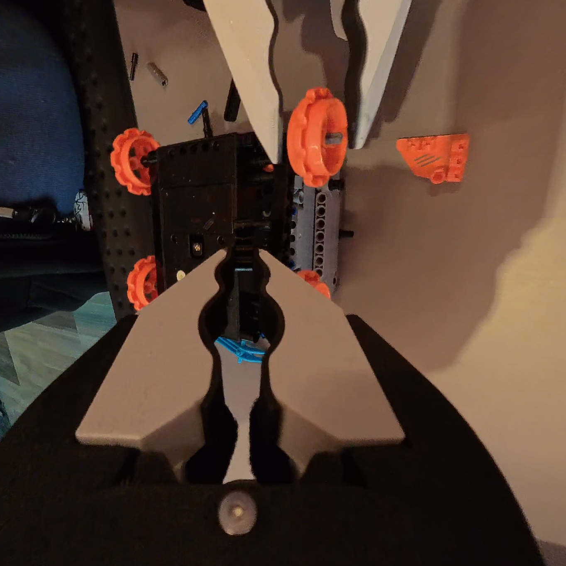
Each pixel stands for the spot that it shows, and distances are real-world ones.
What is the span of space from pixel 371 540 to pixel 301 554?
0.01 m

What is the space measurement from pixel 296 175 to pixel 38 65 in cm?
29.7

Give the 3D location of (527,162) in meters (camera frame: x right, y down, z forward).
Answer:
(0.127, -0.064, 0.196)

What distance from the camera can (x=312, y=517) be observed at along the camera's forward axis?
0.05m

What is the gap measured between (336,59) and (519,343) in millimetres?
212

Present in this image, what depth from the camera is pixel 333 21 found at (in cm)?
21.9

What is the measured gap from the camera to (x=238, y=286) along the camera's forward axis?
169 mm

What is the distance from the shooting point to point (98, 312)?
233.8cm

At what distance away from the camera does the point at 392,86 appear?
0.704 feet

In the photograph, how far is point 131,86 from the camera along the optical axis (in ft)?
1.03

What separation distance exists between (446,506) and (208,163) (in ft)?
0.51

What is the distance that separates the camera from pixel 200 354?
7.9 centimetres

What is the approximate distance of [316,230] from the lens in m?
0.20

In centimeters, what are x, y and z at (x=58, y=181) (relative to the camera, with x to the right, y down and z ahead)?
(-23.3, -10.6, 31.5)

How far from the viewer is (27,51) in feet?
0.89

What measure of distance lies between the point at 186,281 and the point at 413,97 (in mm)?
187

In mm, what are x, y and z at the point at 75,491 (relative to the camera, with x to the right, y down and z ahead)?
(-35, 34, 51)

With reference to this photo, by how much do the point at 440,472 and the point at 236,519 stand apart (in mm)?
36
